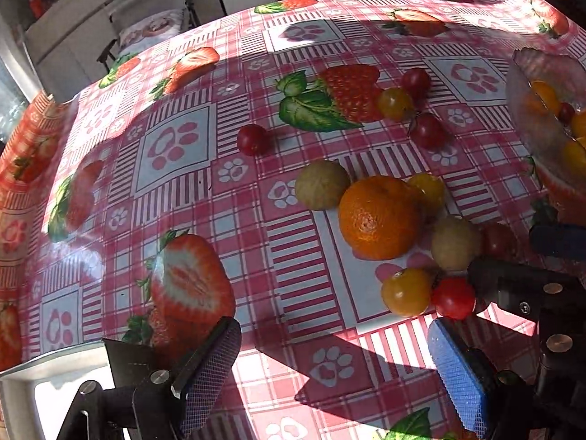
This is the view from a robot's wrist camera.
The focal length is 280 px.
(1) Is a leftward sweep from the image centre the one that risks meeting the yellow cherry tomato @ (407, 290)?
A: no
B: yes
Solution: A: no
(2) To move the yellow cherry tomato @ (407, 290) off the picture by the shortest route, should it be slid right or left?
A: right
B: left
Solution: A: right
